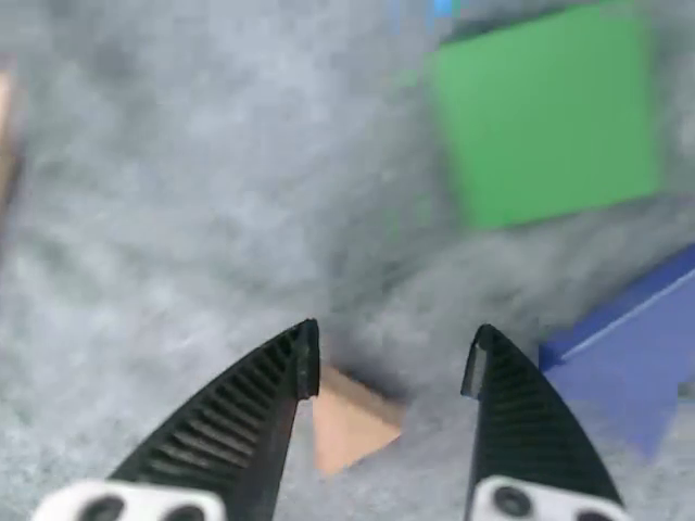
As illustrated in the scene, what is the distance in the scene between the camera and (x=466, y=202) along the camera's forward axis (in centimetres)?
9.9

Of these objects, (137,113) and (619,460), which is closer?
(137,113)

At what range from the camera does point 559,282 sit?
0.379ft

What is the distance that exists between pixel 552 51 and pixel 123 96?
82mm

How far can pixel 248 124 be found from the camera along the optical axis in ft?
0.33

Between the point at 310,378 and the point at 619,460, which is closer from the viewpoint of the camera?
the point at 310,378

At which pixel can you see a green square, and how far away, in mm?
(550, 115), 88 mm

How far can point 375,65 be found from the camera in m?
0.09

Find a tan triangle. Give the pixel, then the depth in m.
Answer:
(350, 421), 0.135 m

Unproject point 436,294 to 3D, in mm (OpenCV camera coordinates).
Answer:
(19, 8, 120)

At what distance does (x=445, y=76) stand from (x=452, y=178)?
0.02 m

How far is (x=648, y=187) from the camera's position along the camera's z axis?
0.10 metres

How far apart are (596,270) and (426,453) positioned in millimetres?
75

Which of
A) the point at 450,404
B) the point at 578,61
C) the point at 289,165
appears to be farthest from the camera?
the point at 450,404

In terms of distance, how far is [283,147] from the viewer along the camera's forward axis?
103mm

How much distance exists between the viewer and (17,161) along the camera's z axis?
4.27 inches

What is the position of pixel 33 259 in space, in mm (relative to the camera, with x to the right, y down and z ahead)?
(-81, 0, 122)

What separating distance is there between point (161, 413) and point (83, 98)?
0.09 metres

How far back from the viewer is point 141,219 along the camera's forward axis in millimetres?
114
